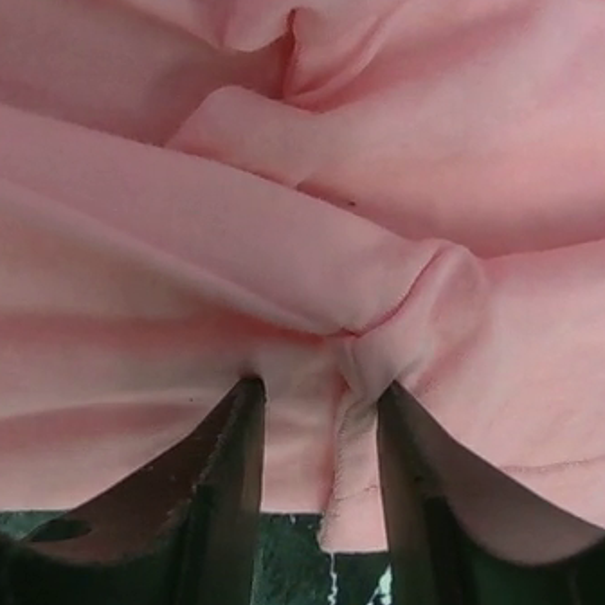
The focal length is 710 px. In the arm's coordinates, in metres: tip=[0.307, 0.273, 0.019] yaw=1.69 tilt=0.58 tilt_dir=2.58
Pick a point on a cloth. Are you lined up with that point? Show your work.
Cloth: pixel (528, 146)
Spot straight below the gripper: (317, 400)
Error right in the image ~ 0.047 m
Error up in the image ~ 0.050 m
Image right, in the arm's axes = (cos(yaw), sin(yaw)) = (cos(1.69), sin(1.69)) = (-0.119, 0.993)
Image up, in the arm's axes = (-sin(yaw), cos(yaw)) = (-0.993, -0.119)
Move = error right * image right + error up * image up = 0.047 * (-0.119, 0.993) + 0.050 * (-0.993, -0.119) = (-0.055, 0.041) m
Target = tip + move = (0.307, 0.273) + (-0.055, 0.041) = (0.252, 0.314) m
Distance to move = sqrt((-0.055)**2 + 0.041**2) = 0.069 m
Lined up (within 0.02 m)? 0.069 >= 0.02, so no
